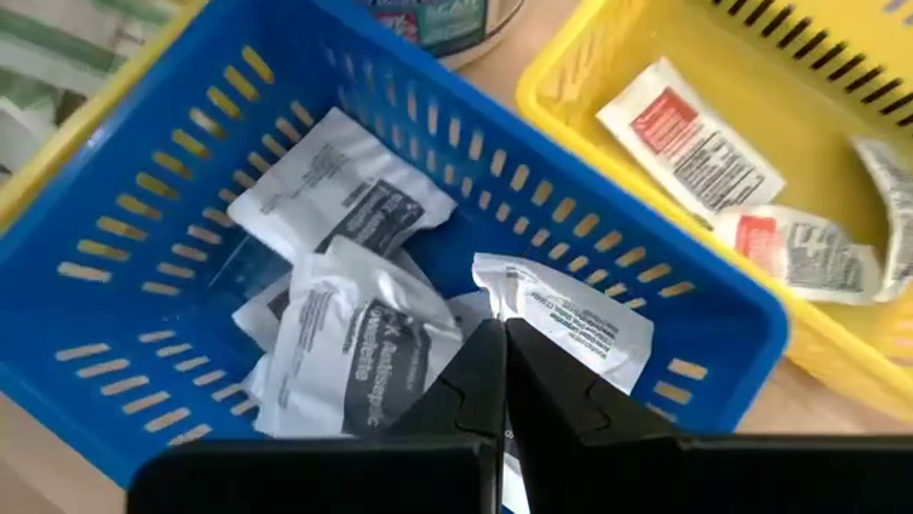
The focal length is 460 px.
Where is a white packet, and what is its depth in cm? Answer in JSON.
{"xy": [682, 143], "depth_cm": 16.0}
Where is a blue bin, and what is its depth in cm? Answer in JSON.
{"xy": [131, 266], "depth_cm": 12.8}
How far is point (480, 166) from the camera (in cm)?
12.7
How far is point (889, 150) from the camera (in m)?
0.16
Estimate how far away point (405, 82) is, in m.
0.11
